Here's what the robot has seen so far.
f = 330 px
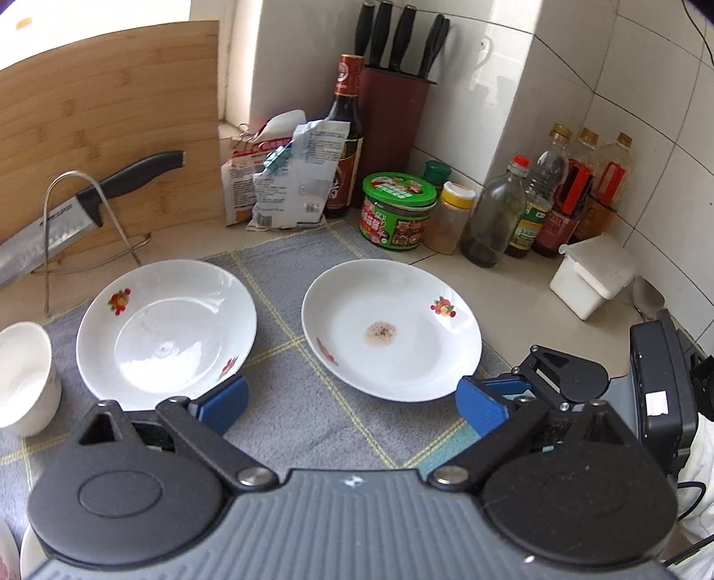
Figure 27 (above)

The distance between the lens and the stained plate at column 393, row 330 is 35 centimeters.
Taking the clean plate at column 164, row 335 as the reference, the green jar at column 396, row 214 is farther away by 13 centimeters.
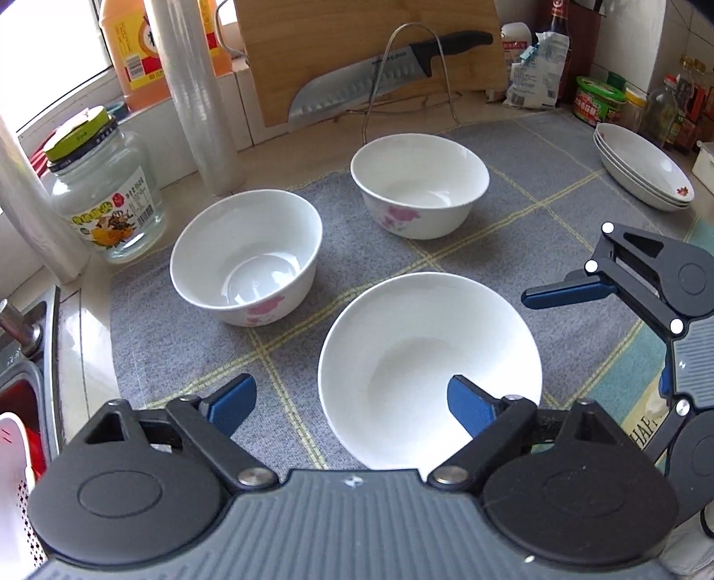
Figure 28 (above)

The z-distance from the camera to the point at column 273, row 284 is 24 centimeters.
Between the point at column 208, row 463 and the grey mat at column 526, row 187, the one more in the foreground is the point at column 208, row 463.
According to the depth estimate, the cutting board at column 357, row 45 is 28 centimeters from the camera.
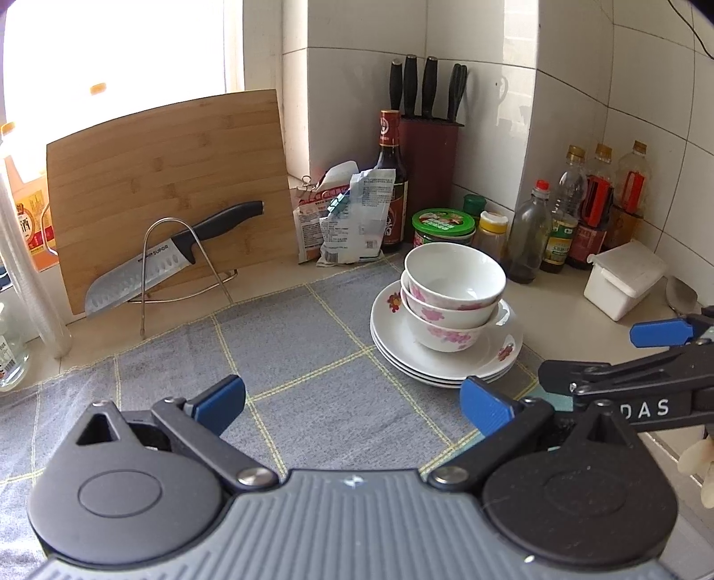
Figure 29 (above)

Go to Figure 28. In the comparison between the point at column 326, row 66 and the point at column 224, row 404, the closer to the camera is the point at column 224, row 404.
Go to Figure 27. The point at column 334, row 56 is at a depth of 42 centimeters.
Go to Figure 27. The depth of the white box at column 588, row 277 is 39 centimeters.
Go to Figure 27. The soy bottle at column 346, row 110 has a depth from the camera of 39 centimeters.
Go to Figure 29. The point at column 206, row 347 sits 39 centimeters from the camera.
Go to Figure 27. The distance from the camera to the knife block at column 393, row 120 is 44 centimeters.
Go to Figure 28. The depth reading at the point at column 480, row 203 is 29 centimeters.
